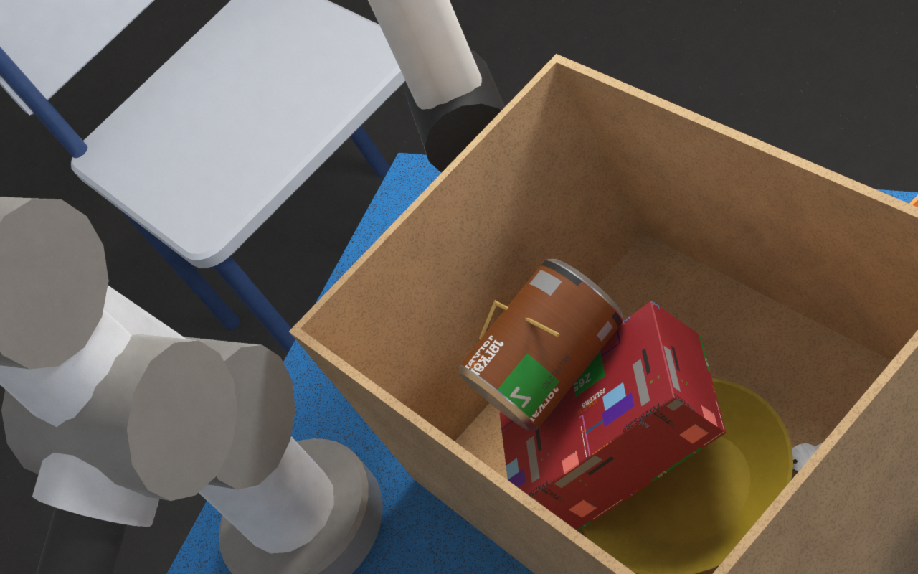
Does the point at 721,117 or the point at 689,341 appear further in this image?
the point at 721,117

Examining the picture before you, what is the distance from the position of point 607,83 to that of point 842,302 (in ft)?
0.785

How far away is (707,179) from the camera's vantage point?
1.141m

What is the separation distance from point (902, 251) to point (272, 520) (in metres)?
0.526

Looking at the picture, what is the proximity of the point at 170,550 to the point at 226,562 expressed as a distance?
1.160 m

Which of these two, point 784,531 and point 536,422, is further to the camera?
point 536,422

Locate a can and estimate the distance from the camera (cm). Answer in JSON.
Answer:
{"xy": [536, 356], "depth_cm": 108.9}

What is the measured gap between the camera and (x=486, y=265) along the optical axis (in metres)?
1.218

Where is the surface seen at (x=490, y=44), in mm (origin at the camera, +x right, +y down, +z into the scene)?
(57, -447, 2801)

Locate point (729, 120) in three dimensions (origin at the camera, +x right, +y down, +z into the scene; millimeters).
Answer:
(433, -266, 2440)

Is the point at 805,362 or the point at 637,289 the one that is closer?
the point at 805,362

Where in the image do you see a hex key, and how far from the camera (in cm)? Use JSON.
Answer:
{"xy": [527, 320], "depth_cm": 109.6}

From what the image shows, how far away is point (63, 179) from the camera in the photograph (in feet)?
10.174

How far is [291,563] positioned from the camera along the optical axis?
1.230 m

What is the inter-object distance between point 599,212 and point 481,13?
5.410 ft

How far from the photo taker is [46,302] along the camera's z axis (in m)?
0.949

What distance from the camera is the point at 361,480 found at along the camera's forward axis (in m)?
1.252

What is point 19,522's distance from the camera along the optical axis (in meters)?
2.553

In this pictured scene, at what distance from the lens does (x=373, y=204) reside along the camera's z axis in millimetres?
1502
